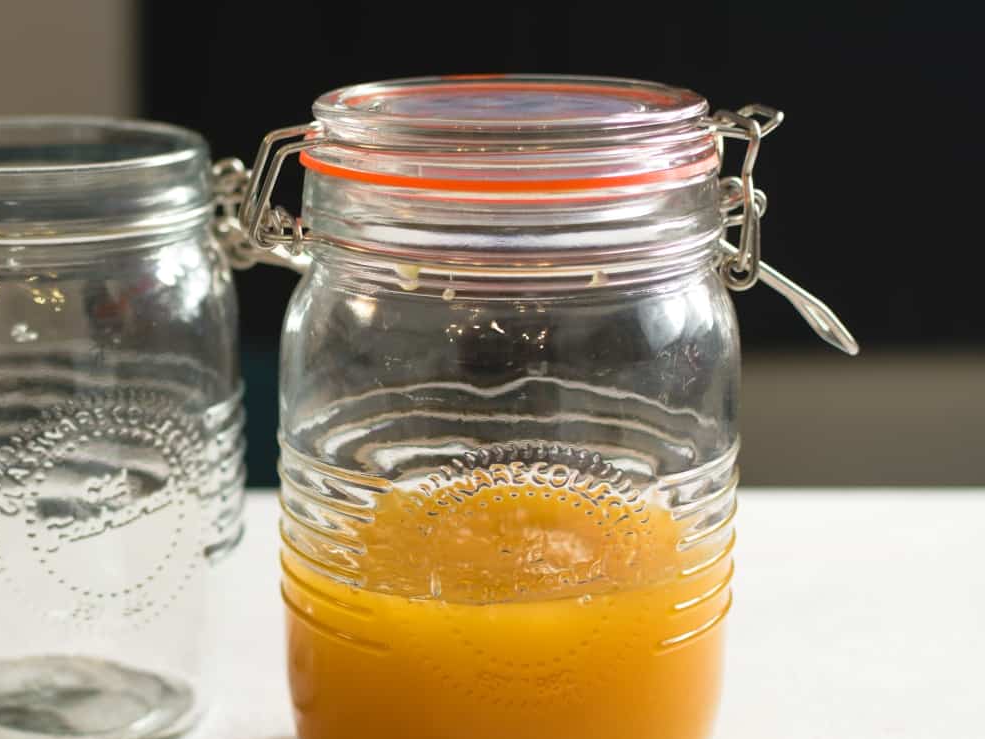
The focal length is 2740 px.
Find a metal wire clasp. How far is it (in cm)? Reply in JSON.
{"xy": [747, 223], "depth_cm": 62.7}
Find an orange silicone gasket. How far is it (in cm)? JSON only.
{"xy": [512, 183], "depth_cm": 60.1}
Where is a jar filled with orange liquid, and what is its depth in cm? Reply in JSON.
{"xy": [514, 446], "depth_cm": 62.9}
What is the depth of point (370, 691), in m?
0.638
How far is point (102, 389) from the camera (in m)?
0.698
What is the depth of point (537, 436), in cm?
62.8
